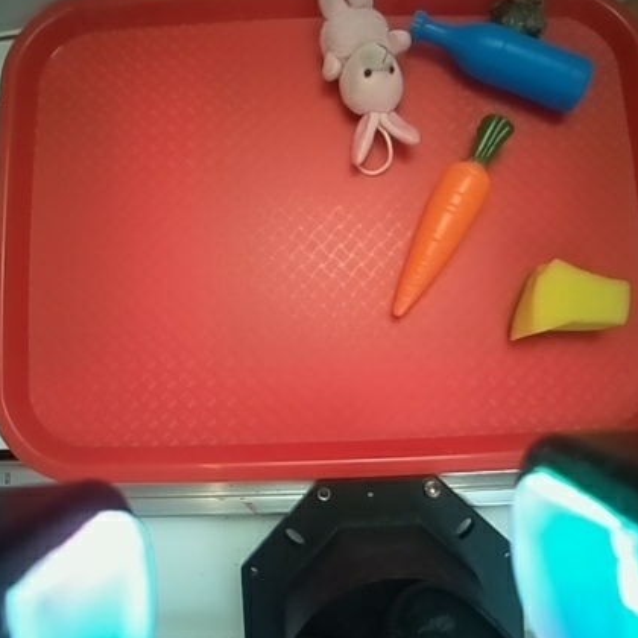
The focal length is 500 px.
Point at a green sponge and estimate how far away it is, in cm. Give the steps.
Location: (568, 300)
Edges: (519, 301), (629, 288)
Apparent size = √((629 − 519)² + (301 − 288)²) = 111 px
True size ≈ 6.1 cm
Depth = focal length × true size ÷ apparent size = 500 × 6.1 ÷ 111 = 27.5 cm
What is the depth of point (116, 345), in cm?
28.1
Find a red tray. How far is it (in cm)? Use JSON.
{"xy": [180, 456], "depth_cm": 27.1}
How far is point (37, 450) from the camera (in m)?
0.267
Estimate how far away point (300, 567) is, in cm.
25.9
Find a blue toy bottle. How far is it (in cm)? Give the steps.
Location: (514, 61)
Edges: (412, 24), (587, 90)
Apparent size = √((587 − 412)² + (90 − 24)²) = 187 px
True size ≈ 10.4 cm
Depth = focal length × true size ÷ apparent size = 500 × 10.4 ÷ 187 = 27.8 cm
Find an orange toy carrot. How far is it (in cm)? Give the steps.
Location: (445, 233)
Edges: (392, 306), (508, 119)
Apparent size = √((508 − 392)² + (306 − 119)²) = 220 px
True size ≈ 11.8 cm
Depth = focal length × true size ÷ apparent size = 500 × 11.8 ÷ 220 = 26.8 cm
